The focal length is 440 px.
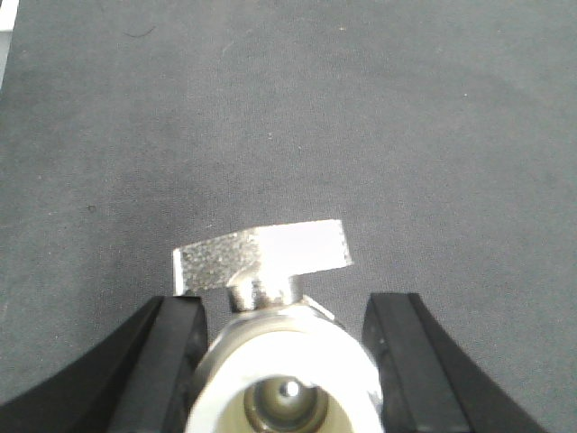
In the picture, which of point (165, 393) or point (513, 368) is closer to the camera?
point (165, 393)

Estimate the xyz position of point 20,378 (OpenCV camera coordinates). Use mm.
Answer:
(-198, 140, 344)

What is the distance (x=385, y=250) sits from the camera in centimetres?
39.4

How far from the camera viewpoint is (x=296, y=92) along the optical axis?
47.2 cm

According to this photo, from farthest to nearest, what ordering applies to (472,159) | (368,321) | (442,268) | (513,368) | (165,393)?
(472,159) > (442,268) > (513,368) > (368,321) > (165,393)

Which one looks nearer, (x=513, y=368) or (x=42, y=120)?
(x=513, y=368)

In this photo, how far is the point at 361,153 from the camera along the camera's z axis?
17.28 inches

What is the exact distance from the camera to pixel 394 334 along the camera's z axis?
0.093m

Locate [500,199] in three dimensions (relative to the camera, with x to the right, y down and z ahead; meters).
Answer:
(0.205, 0.003, 0.413)

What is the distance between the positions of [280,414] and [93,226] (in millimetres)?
340

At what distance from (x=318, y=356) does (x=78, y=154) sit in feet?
1.351

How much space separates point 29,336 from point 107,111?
225 millimetres

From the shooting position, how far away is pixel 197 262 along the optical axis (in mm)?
111

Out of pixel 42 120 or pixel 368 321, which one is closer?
pixel 368 321

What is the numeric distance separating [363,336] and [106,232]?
0.340 meters

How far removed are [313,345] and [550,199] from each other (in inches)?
15.94

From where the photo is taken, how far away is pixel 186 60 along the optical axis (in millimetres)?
490

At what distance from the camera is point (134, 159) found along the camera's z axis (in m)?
0.434

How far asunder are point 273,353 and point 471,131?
1.389 ft

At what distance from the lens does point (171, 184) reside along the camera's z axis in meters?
0.422

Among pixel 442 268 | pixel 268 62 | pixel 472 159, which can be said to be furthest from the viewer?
pixel 268 62

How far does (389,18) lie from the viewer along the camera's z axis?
51.9 cm

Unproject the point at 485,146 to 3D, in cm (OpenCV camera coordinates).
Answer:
(20.4, -4.9, 44.1)
